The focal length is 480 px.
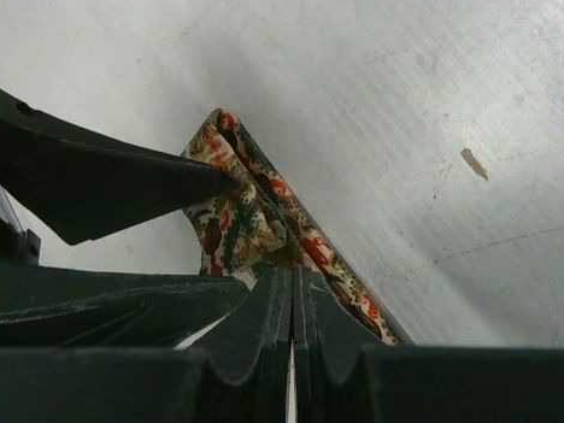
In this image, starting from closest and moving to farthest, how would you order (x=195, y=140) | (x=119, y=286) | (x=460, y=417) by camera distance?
(x=460, y=417) < (x=119, y=286) < (x=195, y=140)

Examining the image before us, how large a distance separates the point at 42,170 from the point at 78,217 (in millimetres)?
28

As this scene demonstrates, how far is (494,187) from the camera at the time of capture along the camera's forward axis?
153 mm

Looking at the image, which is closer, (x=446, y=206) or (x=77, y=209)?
(x=446, y=206)

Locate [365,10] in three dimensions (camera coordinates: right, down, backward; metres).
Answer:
(0.031, -0.074, -0.171)

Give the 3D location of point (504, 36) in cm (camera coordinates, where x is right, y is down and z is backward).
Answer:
(6.8, -5.4, -14.1)

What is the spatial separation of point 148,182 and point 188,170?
17 mm

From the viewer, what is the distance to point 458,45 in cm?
15.1

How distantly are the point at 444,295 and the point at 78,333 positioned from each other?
123 millimetres

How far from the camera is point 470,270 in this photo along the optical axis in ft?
0.537

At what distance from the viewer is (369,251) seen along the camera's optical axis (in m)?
0.190

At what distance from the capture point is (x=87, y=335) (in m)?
0.145

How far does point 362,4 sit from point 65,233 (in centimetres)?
15.5

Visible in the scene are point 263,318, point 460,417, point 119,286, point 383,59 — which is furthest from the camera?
point 383,59

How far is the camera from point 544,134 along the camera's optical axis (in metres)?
0.140

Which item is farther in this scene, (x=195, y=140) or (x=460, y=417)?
(x=195, y=140)

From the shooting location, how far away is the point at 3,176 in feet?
0.596

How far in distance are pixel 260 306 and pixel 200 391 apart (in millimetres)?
71

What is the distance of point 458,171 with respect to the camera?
160mm

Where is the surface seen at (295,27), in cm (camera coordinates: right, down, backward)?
(0.6, -7.6, -19.3)

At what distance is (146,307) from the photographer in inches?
5.97

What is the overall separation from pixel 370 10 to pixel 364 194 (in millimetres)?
69

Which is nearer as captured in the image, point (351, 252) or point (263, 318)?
point (263, 318)
